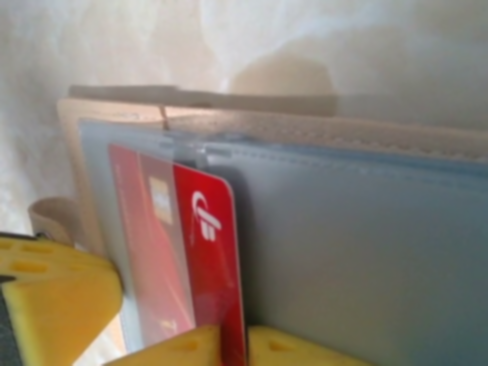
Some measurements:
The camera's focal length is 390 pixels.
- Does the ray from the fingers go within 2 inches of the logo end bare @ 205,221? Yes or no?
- yes
